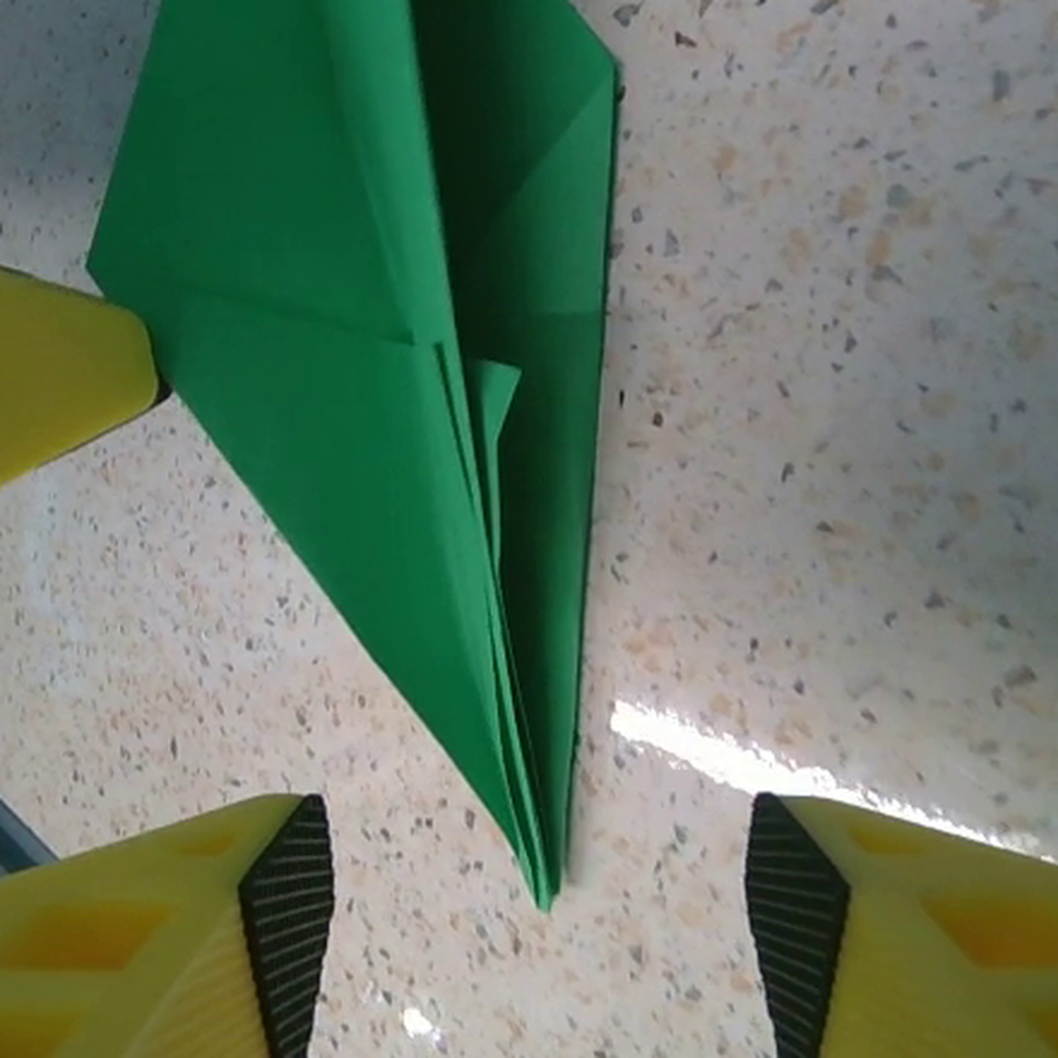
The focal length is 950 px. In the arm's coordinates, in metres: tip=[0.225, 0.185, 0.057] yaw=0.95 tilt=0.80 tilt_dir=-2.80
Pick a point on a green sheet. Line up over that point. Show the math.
Green sheet: pixel (354, 229)
Where the gripper would land: (774, 725)
Error right in the image ≈ -0.061 m
Error up in the image ≈ 0.075 m
Image right, in the arm's axes = (cos(yaw), sin(yaw)) = (cos(0.95), sin(0.95)) = (0.582, 0.813)
Image up, in the arm's axes = (-sin(yaw), cos(yaw)) = (-0.813, 0.582)
Move = error right × image right + error up × image up = -0.061 × (0.582, 0.813) + 0.075 × (-0.813, 0.582) = (-0.096, -0.006) m
New position = tip + move = (0.225, 0.185) + (-0.096, -0.006) = (0.129, 0.179) m
Distance to move = √((-0.096)² + (-0.006)²) = 0.096 m
Lined up already (within 0.02 m)? 0.096 ≥ 0.02, so no
